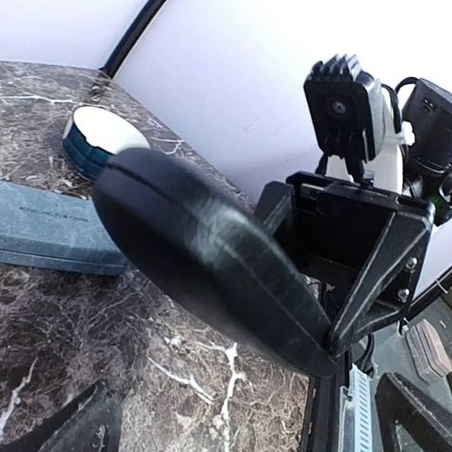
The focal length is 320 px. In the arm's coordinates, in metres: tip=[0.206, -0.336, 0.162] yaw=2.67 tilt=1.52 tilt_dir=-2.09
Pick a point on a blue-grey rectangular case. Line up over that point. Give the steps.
Blue-grey rectangular case: at (19, 225)
Where the gripper would land: below the image
Offset right in the image: about -0.136 m
Offset up in the image: about 0.130 m
Image right, in the arm's axes = (cos(yaw), sin(yaw)) = (cos(2.67), sin(2.67)) = (-0.891, 0.454)
Image up, in the arm's axes = (-sin(yaw), cos(yaw)) = (-0.454, -0.891)
Move = offset right * image right + offset up * image up = -0.136 * (-0.891, 0.454) + 0.130 * (-0.454, -0.891) = (0.062, -0.178) m
New position = tip + move = (0.206, -0.336) + (0.062, -0.178) = (0.268, -0.514) m
Length of the move = sqrt(0.062^2 + (-0.178)^2) = 0.188 m
Already lined up (within 0.02 m)? 0.188 >= 0.02, so no
